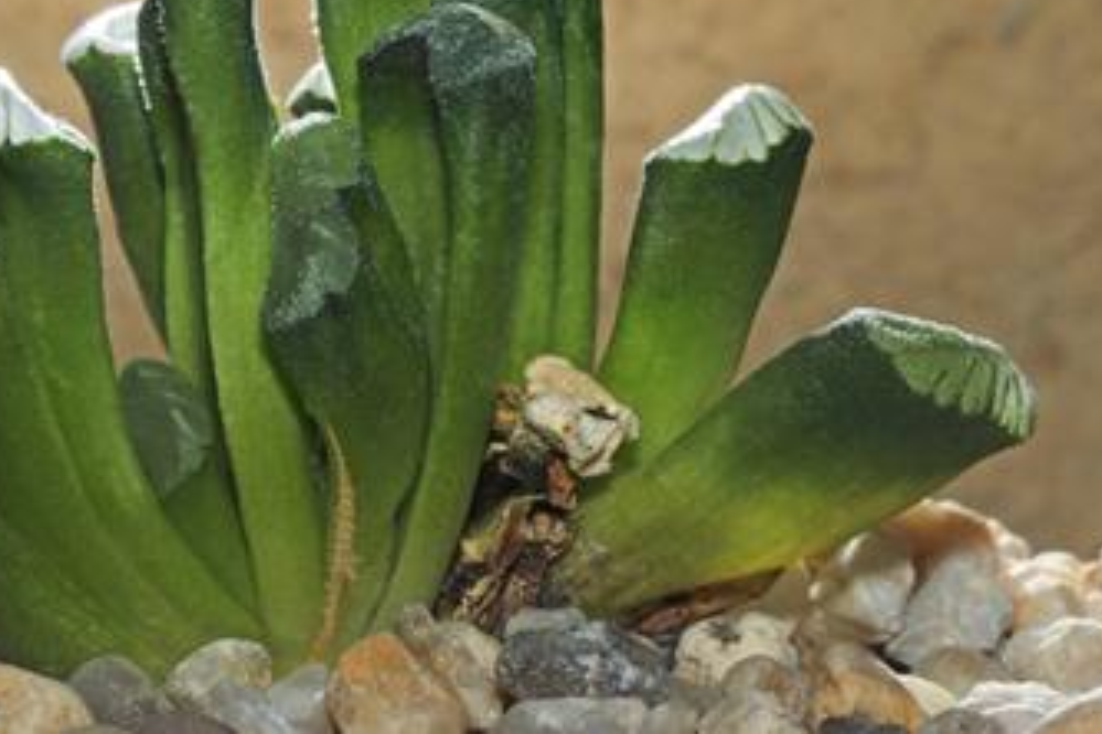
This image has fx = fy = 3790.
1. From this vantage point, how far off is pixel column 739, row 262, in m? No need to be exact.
It's roughly 0.25m from the lens.
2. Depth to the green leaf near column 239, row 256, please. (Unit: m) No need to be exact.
About 0.26m from the camera.
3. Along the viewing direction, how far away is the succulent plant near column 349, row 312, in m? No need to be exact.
Roughly 0.24m.
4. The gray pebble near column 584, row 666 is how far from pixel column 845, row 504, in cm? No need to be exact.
Roughly 2cm in a straight line.
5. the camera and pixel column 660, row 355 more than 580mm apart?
Nope
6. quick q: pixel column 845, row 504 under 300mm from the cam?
Yep
